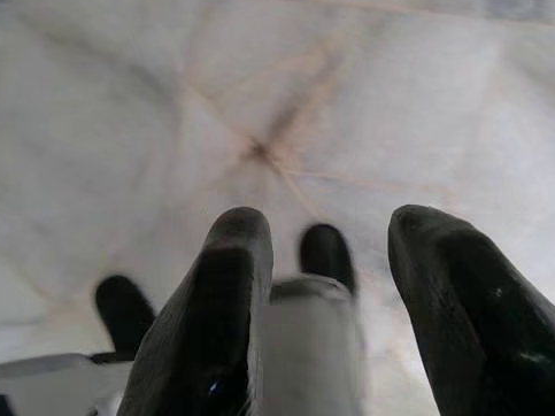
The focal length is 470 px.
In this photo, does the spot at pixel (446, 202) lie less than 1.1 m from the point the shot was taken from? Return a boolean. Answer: true
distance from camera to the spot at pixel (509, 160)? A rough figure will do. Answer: roughly 0.60 m
